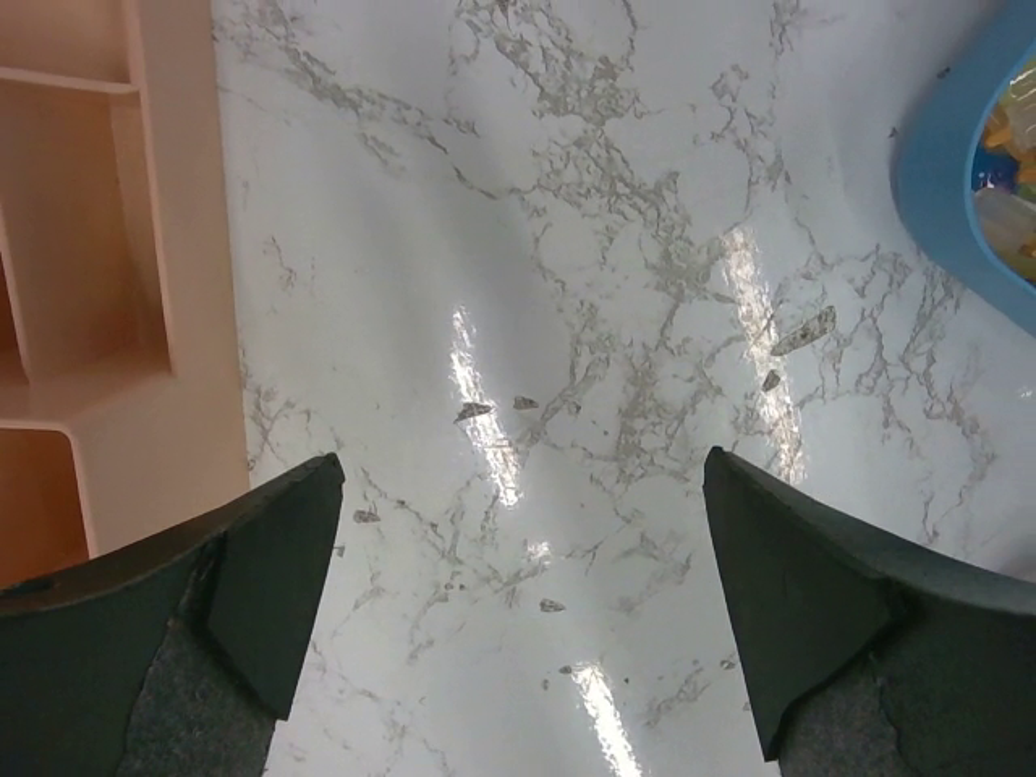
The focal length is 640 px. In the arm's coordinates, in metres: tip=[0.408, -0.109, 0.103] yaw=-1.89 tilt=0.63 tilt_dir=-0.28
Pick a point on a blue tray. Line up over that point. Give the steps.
Blue tray: pixel (936, 152)
Spot straight below the gripper: (530, 381)
Offset right in the image ≈ 0.123 m
Offset up in the image ≈ 0.077 m
Image right, in the arm's axes = (cos(yaw), sin(yaw)) = (cos(-1.89), sin(-1.89)) = (-0.314, -0.949)
Image up, in the arm's axes = (-sin(yaw), cos(yaw)) = (0.949, -0.314)
Move = offset right × image right + offset up × image up = 0.123 × (-0.314, -0.949) + 0.077 × (0.949, -0.314) = (0.034, -0.141) m
Goal = tip + move = (0.408, -0.109) + (0.034, -0.141) = (0.442, -0.250) m
Length of the move = √(0.034² + (-0.141)²) = 0.145 m
Lined up before the move (within 0.02 m)? 0.145 ≥ 0.02, so no
